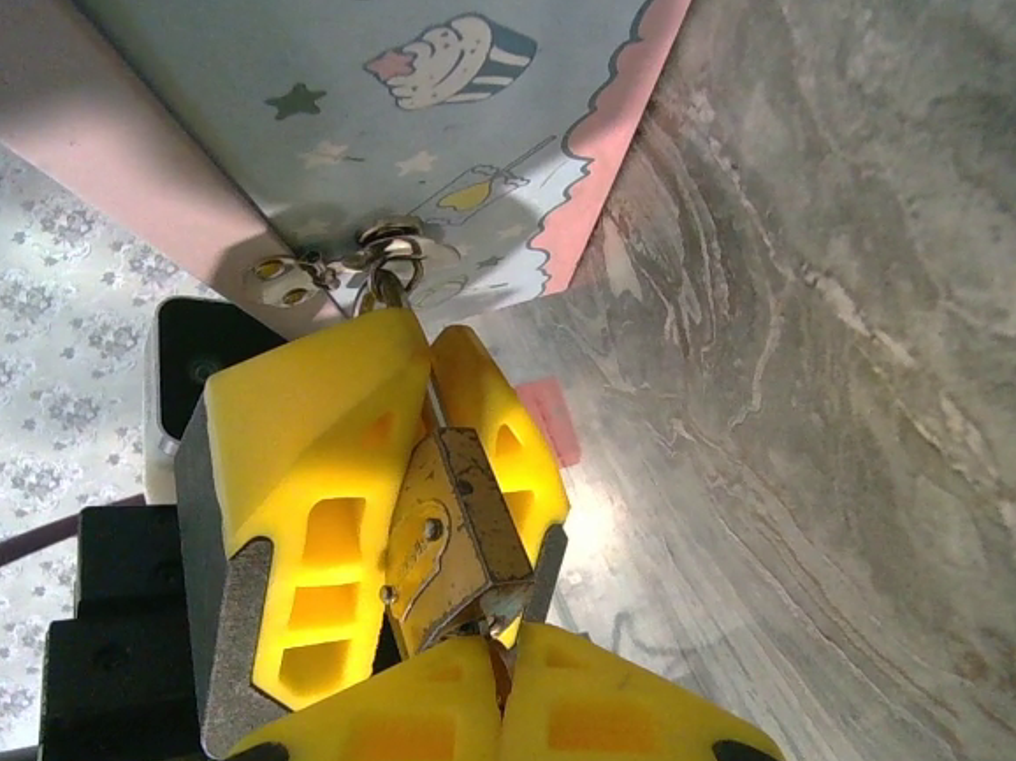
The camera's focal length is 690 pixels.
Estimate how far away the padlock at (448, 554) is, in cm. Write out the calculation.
Physical size ≈ 2.6 cm
Endpoints: (413, 453), (472, 624)
Apparent size = √((472 − 413)² + (624 − 453)²) = 181 px
Depth = focal length × physical size / apparent size = 690 × 2.6 / 181 = 9.9 cm
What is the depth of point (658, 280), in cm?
12.2
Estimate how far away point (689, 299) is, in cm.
11.0
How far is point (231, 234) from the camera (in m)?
0.101
